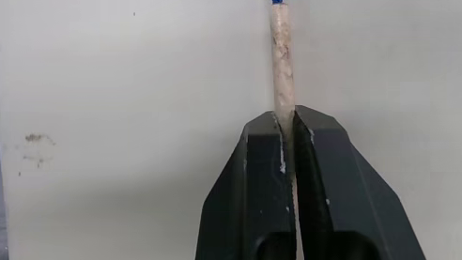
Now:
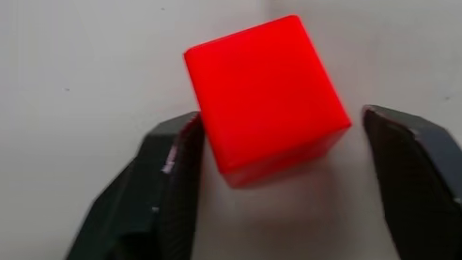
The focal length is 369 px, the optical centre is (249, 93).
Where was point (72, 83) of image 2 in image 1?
[128, 7]
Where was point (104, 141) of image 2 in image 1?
[176, 53]
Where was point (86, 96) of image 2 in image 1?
[146, 17]
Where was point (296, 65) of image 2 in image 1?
moved
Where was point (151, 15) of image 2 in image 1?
out of view
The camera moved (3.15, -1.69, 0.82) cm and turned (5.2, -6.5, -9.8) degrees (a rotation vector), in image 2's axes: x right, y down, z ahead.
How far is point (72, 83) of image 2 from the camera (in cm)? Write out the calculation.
Match in image 1: (128, 7)
Lens distortion: small
Without the rotation = (128, 7) rotated by (-5.2, 6.5, 9.8) degrees = (187, 29)
Parallax in x = 187 - 72 = 115 px
Pixels from centre = 187 - 249 = -62 px
Depth = (focal length * move right - pixels from centre * move ahead) / parallax = (369 * 3.15 - (-62) * 0.82) / 115 = (1162.35 - (-50.84)) / 115 = 1213.19 / 115 = 10.5 cm
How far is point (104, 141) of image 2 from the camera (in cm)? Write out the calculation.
Match in image 1: (176, 53)
Lens distortion: small
Without the rotation = (176, 53) rotated by (-5.2, 6.5, 9.8) degrees = (224, 79)
Parallax in x = 224 - 104 = 120 px
Pixels from centre = 224 - 249 = -25 px
Depth = (focal length * move right - pixels from centre * move ahead) / parallax = (369 * 3.15 - (-25) * 0.82) / 120 = (1162.35 - (-20.5)) / 120 = 1182.85 / 120 = 9.9 cm
